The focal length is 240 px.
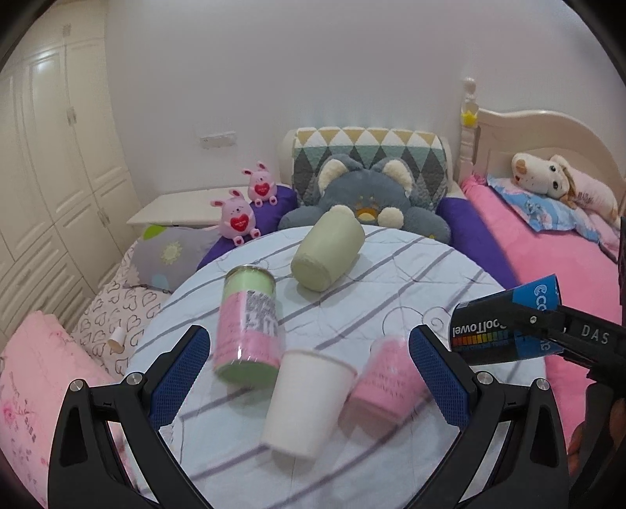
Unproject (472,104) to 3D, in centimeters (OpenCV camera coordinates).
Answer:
(71.9, -66.7, 70.4)

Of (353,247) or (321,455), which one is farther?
(353,247)

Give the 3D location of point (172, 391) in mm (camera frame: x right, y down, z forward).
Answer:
(-50, 50, 69)

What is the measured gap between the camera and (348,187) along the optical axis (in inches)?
32.89

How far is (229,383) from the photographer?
0.741ft

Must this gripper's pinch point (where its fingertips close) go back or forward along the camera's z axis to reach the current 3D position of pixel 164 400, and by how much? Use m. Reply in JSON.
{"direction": "back", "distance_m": 0.068}

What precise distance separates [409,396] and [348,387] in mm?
53

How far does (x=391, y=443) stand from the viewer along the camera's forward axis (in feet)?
0.529

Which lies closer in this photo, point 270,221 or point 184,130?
point 270,221

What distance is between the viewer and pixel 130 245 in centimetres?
154.7

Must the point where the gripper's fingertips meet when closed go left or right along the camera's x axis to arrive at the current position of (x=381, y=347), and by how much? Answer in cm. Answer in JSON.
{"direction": "right", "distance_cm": 6.8}

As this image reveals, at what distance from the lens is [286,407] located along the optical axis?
0.159m

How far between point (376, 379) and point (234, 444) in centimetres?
15.0

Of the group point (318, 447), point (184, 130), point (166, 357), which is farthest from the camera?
point (184, 130)

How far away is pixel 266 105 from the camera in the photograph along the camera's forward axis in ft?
3.305

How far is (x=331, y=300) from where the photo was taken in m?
0.312

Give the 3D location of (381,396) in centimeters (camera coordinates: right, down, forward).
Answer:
(5.8, 11.0, 16.1)

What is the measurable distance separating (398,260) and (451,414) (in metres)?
0.314

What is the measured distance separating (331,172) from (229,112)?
0.695 m

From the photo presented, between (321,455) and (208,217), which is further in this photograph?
(208,217)

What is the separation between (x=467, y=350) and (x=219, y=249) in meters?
0.665

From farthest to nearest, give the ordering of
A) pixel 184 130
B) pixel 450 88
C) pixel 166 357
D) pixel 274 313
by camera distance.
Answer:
pixel 184 130, pixel 450 88, pixel 274 313, pixel 166 357

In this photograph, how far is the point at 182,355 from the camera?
82 millimetres

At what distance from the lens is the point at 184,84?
3.195 feet

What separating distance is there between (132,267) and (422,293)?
4.166ft

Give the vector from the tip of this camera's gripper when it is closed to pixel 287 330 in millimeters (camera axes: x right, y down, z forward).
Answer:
(-23, 53, 150)

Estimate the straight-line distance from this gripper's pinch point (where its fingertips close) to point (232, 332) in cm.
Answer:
11.2
